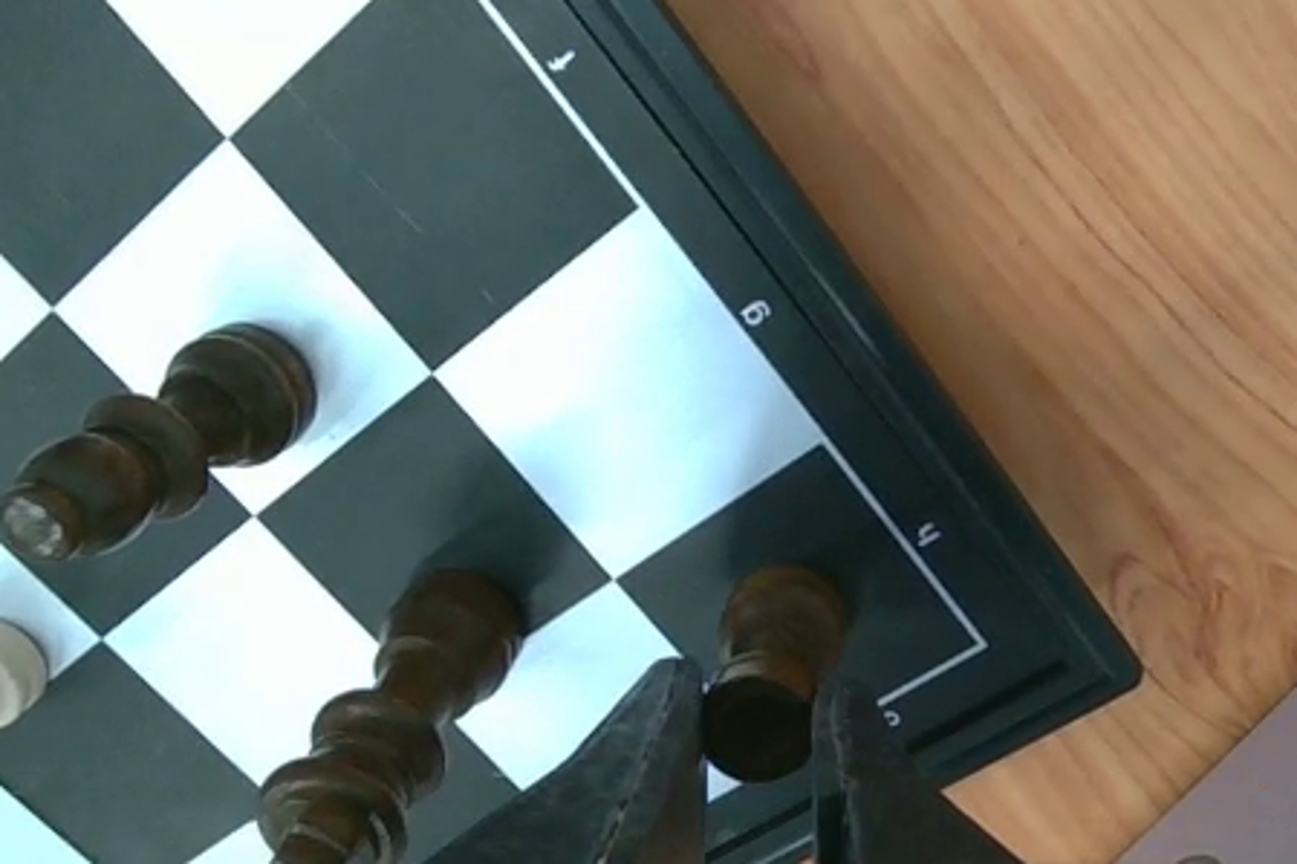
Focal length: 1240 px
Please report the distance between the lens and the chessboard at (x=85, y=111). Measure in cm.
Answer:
14.5 cm
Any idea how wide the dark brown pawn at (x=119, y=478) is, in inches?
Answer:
0.5 in
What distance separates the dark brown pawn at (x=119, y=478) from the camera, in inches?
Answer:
5.1 in
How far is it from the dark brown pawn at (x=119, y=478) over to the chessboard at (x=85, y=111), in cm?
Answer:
4.9 cm
